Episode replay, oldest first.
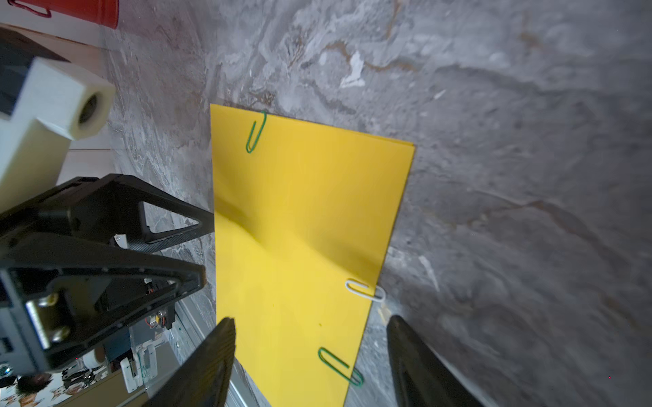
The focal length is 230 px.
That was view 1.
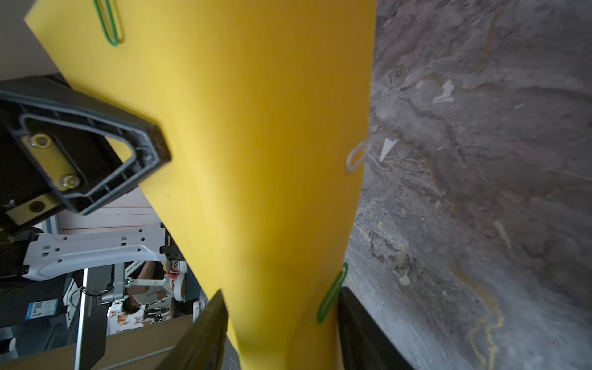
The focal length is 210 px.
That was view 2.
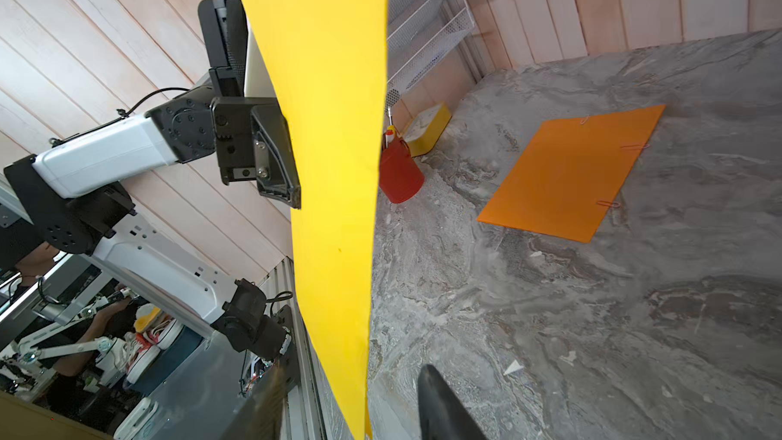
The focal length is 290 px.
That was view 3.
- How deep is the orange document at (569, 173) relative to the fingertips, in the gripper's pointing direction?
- Approximately 12.5 in
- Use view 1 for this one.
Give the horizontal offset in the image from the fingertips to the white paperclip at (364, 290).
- Right: 1.0 in
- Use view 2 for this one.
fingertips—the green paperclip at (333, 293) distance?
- Approximately 0.9 in
